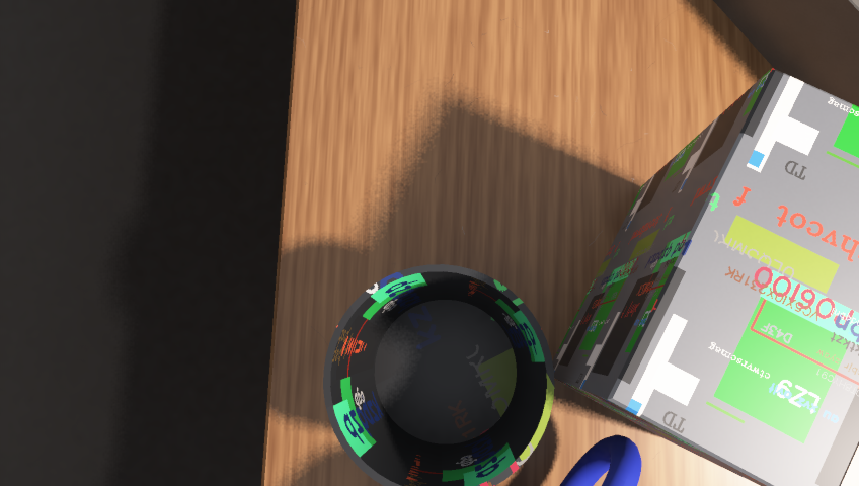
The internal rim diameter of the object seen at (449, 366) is 70 mm.
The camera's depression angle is 81°.
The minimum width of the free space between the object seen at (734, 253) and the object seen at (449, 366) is 5 mm.
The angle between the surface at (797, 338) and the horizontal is 0°.
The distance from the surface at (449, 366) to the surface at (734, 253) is 146 mm.
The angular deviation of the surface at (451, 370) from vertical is 90°.
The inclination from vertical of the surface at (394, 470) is 4°.
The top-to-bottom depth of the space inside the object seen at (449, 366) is 68 mm.
